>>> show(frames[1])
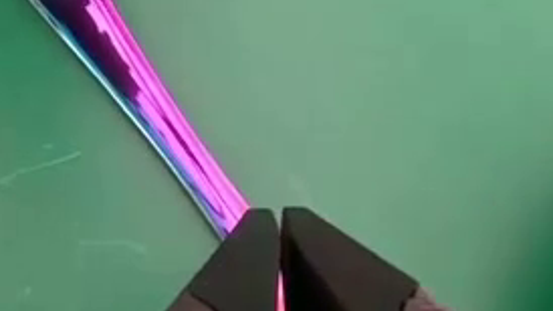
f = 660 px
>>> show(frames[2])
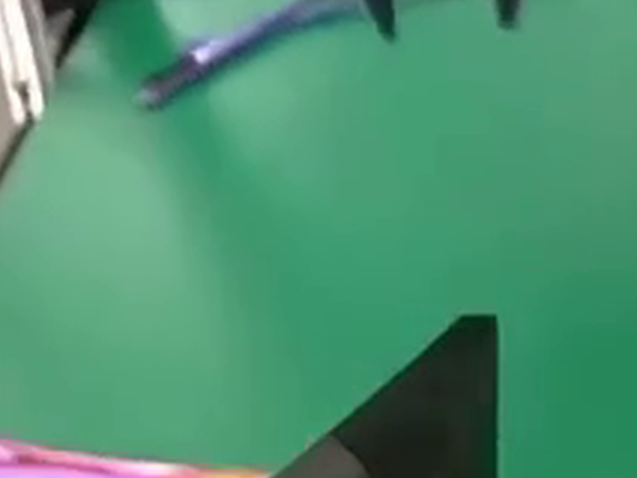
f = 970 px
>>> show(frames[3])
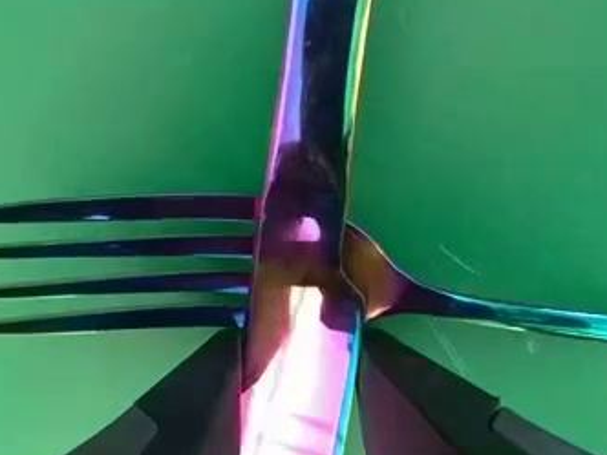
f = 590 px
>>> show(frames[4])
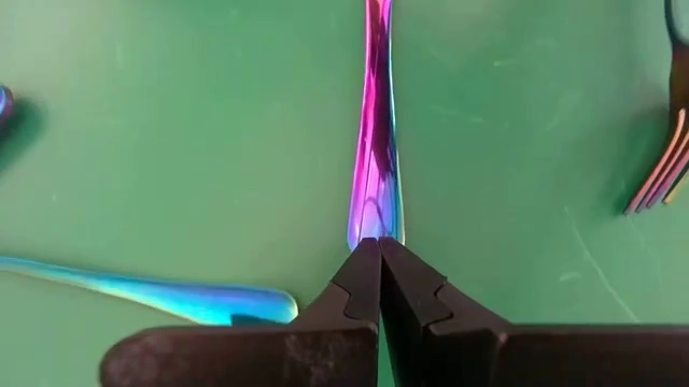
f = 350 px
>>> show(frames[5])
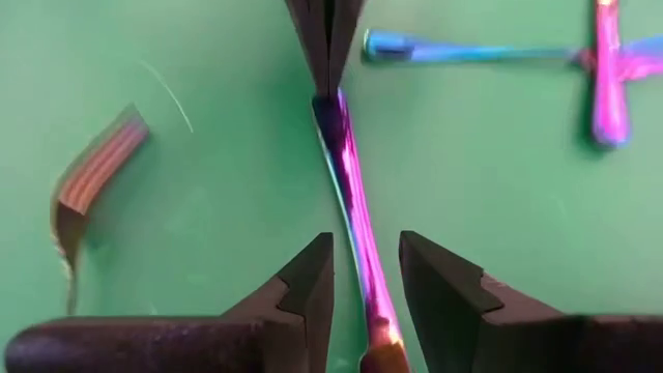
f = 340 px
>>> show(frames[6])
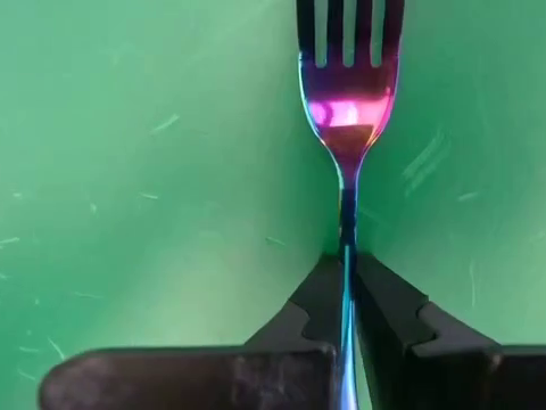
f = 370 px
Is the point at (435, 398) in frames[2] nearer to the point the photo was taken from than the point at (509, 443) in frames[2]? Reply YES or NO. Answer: YES.
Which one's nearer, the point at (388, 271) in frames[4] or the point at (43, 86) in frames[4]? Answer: The point at (388, 271) in frames[4].
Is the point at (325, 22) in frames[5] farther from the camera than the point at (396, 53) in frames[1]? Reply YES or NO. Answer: NO.
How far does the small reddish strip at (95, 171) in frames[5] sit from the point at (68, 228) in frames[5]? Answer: Around 2.6 centimeters.
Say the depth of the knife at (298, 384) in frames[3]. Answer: Around 9.9 centimeters.
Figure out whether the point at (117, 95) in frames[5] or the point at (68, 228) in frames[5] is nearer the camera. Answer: The point at (68, 228) in frames[5].
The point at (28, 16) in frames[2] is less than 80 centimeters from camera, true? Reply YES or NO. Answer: YES.
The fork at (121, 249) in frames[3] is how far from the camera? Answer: Around 9.8 centimeters.
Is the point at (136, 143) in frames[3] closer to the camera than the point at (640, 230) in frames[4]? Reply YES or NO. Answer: YES.
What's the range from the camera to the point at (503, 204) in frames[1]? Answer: Around 17.7 centimeters.
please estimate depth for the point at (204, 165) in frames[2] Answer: Around 42.0 centimeters.
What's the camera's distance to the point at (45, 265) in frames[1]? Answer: Around 14.9 centimeters.
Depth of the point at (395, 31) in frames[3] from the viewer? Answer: Around 8.6 centimeters.
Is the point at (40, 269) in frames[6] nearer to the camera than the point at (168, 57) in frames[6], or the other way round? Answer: The point at (168, 57) in frames[6].
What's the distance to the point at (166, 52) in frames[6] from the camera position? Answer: Around 8.7 centimeters.
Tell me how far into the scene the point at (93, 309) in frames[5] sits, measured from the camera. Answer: Around 12.9 centimeters.
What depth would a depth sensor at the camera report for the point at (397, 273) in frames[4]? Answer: Around 8.0 centimeters.
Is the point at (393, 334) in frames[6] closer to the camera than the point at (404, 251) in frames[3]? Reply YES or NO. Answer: YES.
